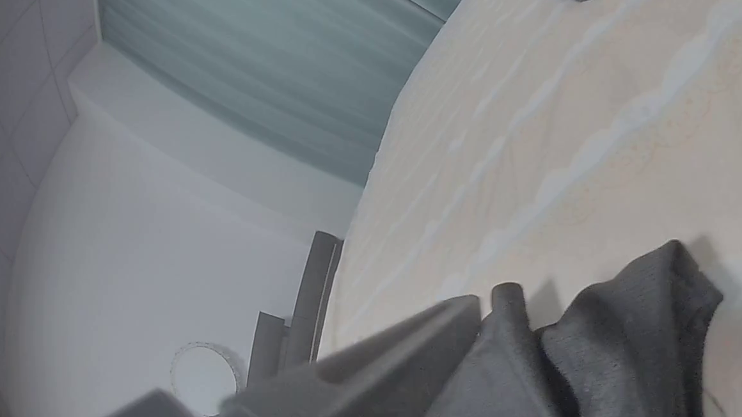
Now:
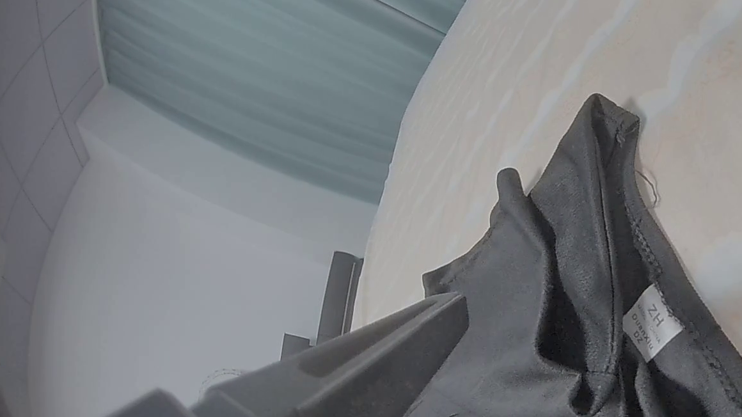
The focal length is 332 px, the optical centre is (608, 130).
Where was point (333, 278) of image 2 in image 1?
[312, 259]
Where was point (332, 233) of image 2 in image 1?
[316, 212]
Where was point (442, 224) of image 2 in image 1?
[414, 278]
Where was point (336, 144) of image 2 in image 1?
[324, 123]
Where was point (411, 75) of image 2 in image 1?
[407, 60]
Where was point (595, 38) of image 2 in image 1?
[627, 109]
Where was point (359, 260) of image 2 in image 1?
[339, 243]
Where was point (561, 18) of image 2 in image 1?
[575, 55]
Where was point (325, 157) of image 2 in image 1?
[313, 135]
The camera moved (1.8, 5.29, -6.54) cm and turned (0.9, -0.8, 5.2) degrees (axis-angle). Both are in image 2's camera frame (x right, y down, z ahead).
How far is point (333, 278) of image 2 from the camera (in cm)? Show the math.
Same point in image 1: (312, 259)
Lens distortion: too large to triangulate
Depth ≈ 168.7 cm
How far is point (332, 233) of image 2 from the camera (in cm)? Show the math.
Same point in image 1: (316, 212)
Lens distortion: too large to triangulate
Depth ≈ 186.6 cm
